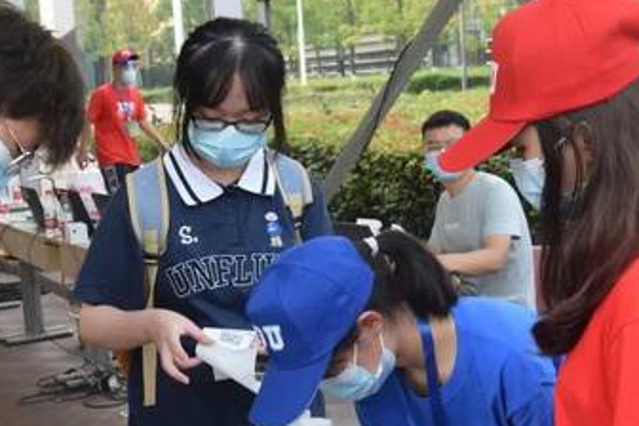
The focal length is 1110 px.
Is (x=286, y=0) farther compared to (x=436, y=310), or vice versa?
(x=286, y=0)

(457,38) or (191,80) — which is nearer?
(191,80)

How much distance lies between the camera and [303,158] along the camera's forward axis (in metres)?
11.3

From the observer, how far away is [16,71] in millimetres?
1608

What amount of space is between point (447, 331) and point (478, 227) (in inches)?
89.5

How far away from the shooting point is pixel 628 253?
1148 millimetres

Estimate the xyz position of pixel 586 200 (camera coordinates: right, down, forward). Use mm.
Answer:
(291, -13, 1203)

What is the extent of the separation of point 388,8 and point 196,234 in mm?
32533

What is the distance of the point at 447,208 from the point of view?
432cm

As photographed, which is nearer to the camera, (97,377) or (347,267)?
(347,267)

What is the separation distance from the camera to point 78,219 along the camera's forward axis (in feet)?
20.1

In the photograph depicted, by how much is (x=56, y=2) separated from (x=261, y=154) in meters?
29.5

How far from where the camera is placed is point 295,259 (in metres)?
1.74

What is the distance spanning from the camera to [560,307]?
4.02 ft

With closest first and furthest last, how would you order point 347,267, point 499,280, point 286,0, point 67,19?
point 347,267, point 499,280, point 67,19, point 286,0

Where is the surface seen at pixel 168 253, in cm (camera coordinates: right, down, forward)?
(-31, 8, 225)

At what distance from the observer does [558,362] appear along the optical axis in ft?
6.04

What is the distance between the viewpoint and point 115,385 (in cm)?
646

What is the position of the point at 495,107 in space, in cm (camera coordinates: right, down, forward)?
(20, -12, 127)

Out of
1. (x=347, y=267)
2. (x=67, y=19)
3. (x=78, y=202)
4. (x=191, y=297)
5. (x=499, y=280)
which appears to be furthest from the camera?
(x=67, y=19)

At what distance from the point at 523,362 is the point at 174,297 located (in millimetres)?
757

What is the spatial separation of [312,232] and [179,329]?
1.53ft

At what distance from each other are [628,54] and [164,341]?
1.17 meters
